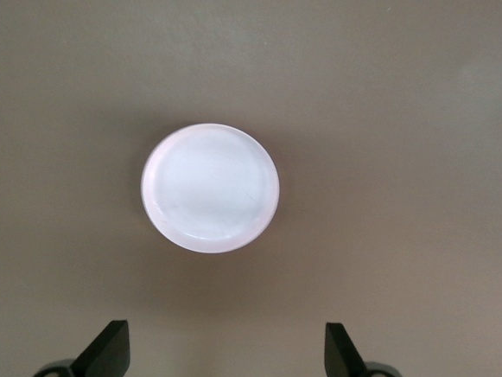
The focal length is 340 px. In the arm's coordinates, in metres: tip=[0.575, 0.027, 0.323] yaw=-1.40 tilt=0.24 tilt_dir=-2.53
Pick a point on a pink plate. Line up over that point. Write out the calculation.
Pink plate: at (210, 188)
Where the gripper would land: (216, 176)
Error right in the image ≈ -0.009 m
Error up in the image ≈ -0.017 m
Image right, in the arm's axes = (cos(yaw), sin(yaw)) = (cos(-1.40), sin(-1.40)) = (0.170, -0.985)
Image up, in the arm's axes = (-sin(yaw), cos(yaw)) = (0.985, 0.170)
Move = error right × image right + error up × image up = -0.009 × (0.170, -0.985) + (-0.017) × (0.985, 0.170) = (-0.018, 0.006) m
New position = tip + move = (0.575, 0.027) + (-0.018, 0.006) = (0.557, 0.033) m
Distance to move = √((-0.018)² + 0.006²) = 0.019 m
Lined up before moving (within 0.02 m)? 0.019 < 0.02, so yes
